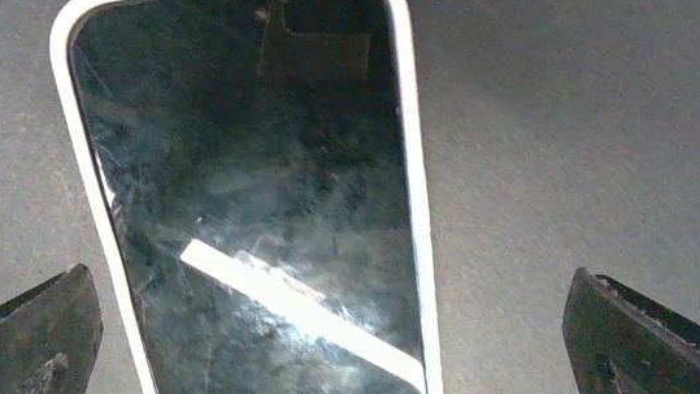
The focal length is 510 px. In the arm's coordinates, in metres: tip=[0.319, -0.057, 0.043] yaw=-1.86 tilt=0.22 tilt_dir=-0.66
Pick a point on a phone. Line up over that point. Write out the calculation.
Phone: pixel (239, 100)
Where the gripper would land: (323, 225)
Error right in the image ~ -0.019 m
Error up in the image ~ 0.033 m
Image right, in the arm's axes = (cos(yaw), sin(yaw)) = (cos(-1.86), sin(-1.86)) = (-0.285, -0.958)
Image up, in the arm's axes = (-sin(yaw), cos(yaw)) = (0.958, -0.285)
Move = error right * image right + error up * image up = -0.019 * (-0.285, -0.958) + 0.033 * (0.958, -0.285) = (0.037, 0.009) m
New position = tip + move = (0.319, -0.057) + (0.037, 0.009) = (0.356, -0.048) m
Distance to move = sqrt(0.037**2 + 0.009**2) = 0.038 m
Lined up before the move (within 0.02 m)? 0.038 >= 0.02, so no
